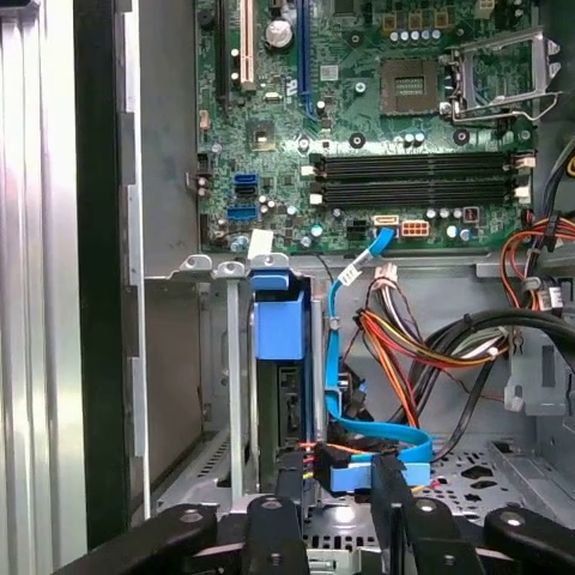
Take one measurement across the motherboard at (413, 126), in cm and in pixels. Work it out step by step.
Real size: about 24.5 cm
Opposite edges: (198, 126), (533, 126)
Size in pixels = 533 - 198 = 335 px
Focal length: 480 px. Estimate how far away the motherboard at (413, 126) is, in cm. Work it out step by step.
Depth = focal length * real size / size in pixels = 480 * 24.5 / 335 = 35.1 cm
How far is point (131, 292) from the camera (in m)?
0.211
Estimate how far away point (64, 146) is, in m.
0.388
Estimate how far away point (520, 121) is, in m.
0.336
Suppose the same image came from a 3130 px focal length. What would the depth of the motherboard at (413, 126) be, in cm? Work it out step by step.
Depth = focal length * real size / size in pixels = 3130 * 24.5 / 335 = 228.9 cm
